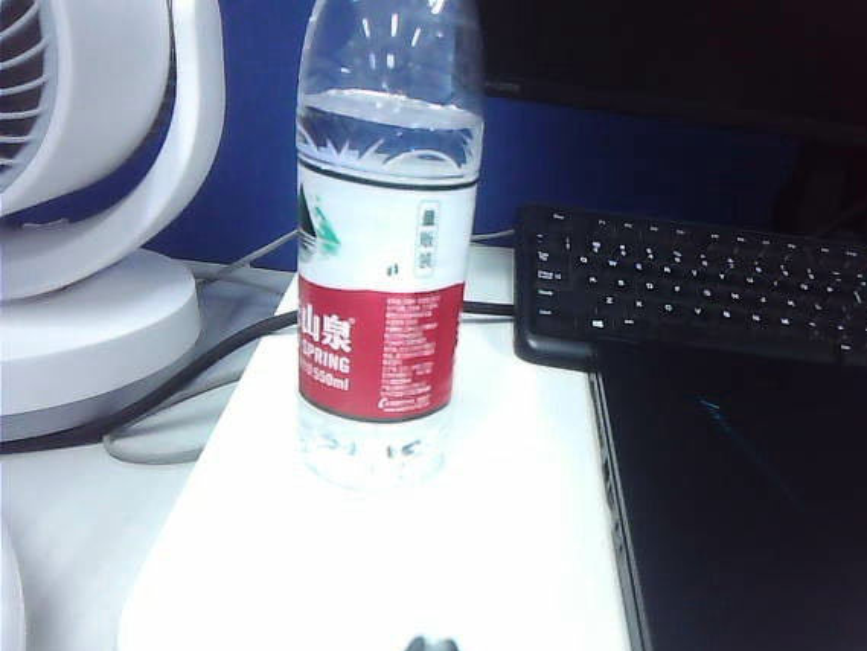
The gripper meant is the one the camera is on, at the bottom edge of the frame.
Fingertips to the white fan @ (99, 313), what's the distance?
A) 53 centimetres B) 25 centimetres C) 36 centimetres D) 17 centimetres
C) 36 centimetres
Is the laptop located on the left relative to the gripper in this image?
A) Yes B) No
B) No
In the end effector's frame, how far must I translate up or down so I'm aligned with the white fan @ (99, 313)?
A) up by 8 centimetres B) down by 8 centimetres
B) down by 8 centimetres
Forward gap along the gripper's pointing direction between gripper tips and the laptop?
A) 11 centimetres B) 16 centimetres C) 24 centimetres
B) 16 centimetres
